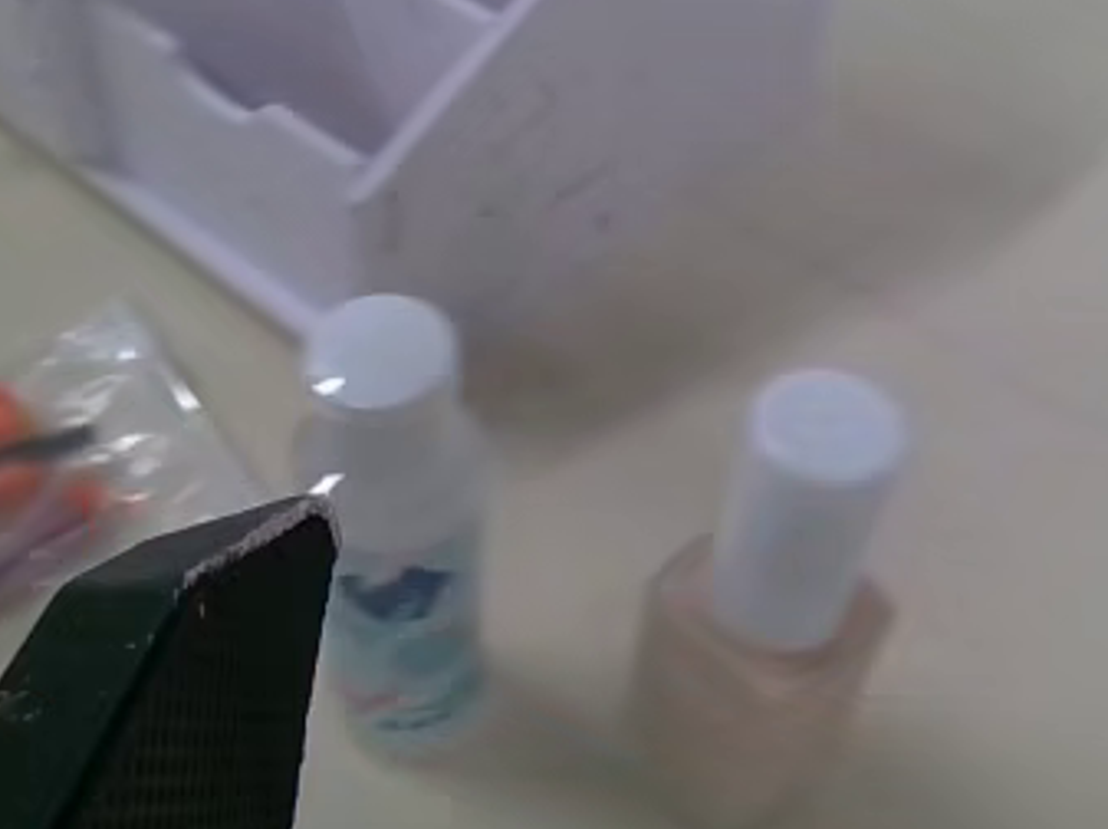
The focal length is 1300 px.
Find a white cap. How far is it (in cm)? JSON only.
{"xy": [826, 445], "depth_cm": 18.5}
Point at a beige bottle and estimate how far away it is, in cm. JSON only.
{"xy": [767, 616], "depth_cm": 20.8}
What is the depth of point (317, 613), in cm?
9.7
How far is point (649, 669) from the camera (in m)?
0.24
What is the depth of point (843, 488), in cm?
18.4
